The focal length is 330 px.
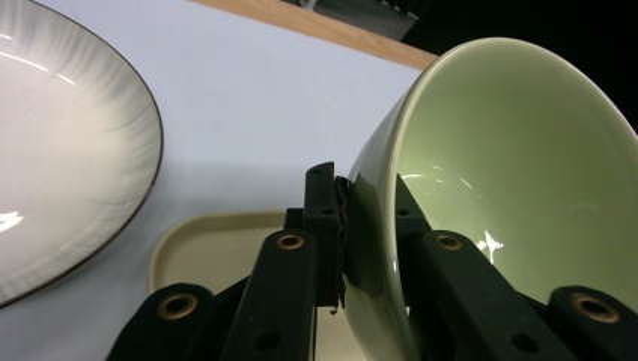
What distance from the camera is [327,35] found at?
440 millimetres

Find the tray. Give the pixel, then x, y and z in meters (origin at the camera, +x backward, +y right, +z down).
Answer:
[218,248], at (-0.185, -0.056, 0.039)

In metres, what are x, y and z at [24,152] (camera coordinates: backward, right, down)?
(-0.161, -0.145, -0.014)

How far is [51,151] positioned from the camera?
16.6cm

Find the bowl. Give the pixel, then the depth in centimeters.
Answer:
[519,173], 15.9 centimeters

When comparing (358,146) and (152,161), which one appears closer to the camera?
(152,161)

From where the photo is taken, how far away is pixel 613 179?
0.124 m

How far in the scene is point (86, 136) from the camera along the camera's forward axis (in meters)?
0.177

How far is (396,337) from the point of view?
0.216ft

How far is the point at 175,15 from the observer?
0.278 meters

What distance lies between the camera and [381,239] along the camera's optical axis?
71 millimetres

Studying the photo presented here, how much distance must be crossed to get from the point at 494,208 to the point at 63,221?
8.32 inches

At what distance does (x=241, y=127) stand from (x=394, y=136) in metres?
0.188

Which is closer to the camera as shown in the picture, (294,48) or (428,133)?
(428,133)

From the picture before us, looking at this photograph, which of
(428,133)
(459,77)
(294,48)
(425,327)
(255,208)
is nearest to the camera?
(425,327)

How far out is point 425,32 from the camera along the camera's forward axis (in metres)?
1.433

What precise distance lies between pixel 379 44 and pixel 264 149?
0.354m

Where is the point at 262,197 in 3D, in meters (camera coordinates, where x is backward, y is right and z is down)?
(-0.223, -0.038, 0.012)

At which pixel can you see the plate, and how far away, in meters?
(68,142), 0.172 meters

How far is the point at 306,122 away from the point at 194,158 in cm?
11.0
